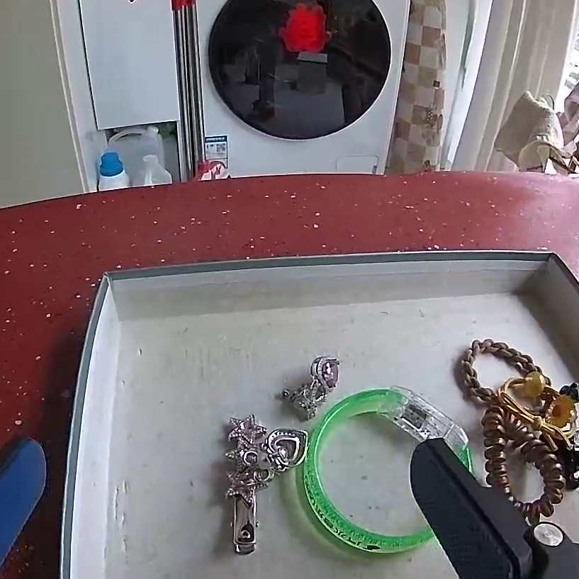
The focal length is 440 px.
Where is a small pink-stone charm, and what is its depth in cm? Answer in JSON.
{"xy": [313, 382], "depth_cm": 19.8}
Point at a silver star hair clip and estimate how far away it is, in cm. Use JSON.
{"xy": [246, 474], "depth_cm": 17.2}
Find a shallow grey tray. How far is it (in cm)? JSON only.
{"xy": [97, 368], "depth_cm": 19.6}
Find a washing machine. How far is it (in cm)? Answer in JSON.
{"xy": [299, 42], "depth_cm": 94.9}
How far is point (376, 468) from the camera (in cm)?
17.7
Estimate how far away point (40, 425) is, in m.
0.202
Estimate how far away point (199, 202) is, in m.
0.336
